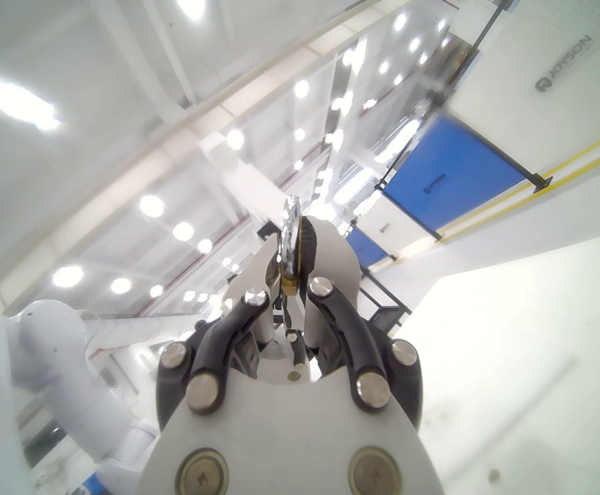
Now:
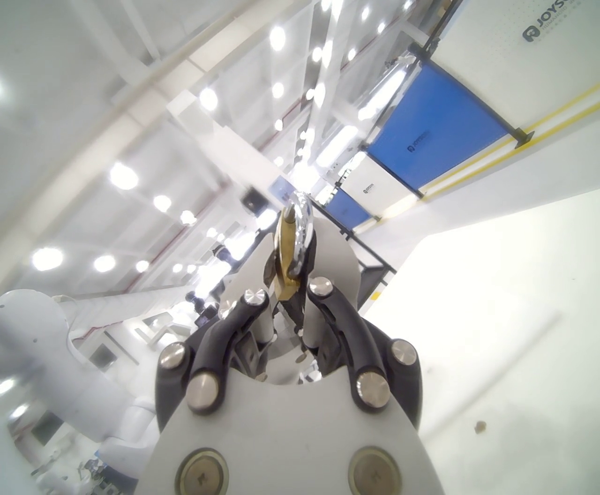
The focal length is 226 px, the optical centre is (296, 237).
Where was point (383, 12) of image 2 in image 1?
[400, 67]
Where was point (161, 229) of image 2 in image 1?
[179, 256]
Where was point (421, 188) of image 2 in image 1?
[438, 230]
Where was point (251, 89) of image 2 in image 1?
[275, 132]
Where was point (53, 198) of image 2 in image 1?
[84, 220]
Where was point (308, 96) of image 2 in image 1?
[327, 140]
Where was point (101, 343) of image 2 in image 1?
[105, 366]
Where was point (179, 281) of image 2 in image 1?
[190, 309]
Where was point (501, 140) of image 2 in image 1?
[519, 184]
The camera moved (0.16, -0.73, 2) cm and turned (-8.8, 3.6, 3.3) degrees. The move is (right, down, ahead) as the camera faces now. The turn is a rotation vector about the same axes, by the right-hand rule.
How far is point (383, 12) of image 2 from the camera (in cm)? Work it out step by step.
Match in image 1: (400, 67)
Lens distortion: too large to triangulate
Depth by eye: about 488.7 cm
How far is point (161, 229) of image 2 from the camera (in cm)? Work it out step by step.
Match in image 1: (179, 256)
Lens distortion: small
With the camera's turn undone = (179, 256) rotated by (8.8, -3.6, -3.3) degrees = (161, 229)
Disparity in x = 161 - 161 = 0 px, too small to triangulate
Depth by eye: about 533.0 cm
